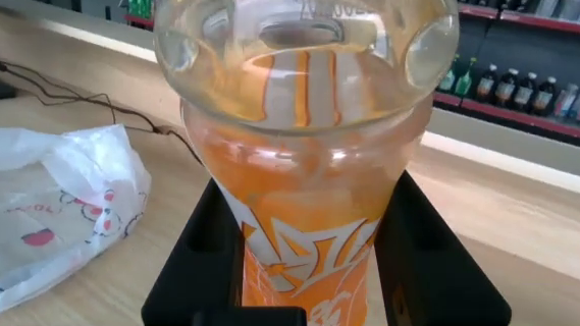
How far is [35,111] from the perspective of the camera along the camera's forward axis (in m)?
0.636

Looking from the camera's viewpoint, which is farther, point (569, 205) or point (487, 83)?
point (487, 83)

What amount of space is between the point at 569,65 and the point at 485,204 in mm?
1537

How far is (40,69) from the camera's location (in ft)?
2.687

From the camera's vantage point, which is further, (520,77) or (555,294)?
(520,77)

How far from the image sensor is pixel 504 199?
1.534 feet

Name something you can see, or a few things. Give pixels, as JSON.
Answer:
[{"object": "bottle", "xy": [304, 101]}]

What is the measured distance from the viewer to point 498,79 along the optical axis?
1.517 metres

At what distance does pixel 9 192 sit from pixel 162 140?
0.828ft

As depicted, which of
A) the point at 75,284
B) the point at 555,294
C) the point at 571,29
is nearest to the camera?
the point at 75,284

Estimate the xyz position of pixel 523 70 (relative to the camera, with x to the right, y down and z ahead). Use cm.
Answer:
(113.1, -44.9, 162.3)

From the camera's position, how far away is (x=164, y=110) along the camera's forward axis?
0.698 meters

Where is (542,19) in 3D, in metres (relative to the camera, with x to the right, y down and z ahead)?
(1.059, -0.603, 1.406)

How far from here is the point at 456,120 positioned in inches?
18.70

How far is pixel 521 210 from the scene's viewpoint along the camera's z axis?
46.5cm

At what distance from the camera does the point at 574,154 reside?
17.13 inches

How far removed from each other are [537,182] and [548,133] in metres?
1.321
